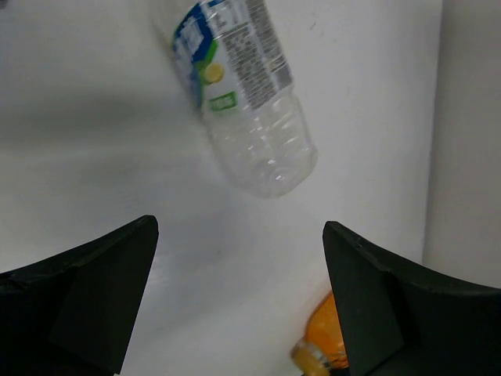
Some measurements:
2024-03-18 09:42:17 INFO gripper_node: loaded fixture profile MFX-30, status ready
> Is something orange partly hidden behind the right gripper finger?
Yes, an orange object is partly hidden behind it.
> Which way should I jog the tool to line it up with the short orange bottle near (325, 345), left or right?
right
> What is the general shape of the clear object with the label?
Roughly cylindrical
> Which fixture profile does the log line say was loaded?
MFX-30
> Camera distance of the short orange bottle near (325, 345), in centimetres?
33.7 centimeters
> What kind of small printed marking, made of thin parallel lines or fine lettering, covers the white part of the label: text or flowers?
Text
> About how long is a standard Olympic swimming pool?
50 metres
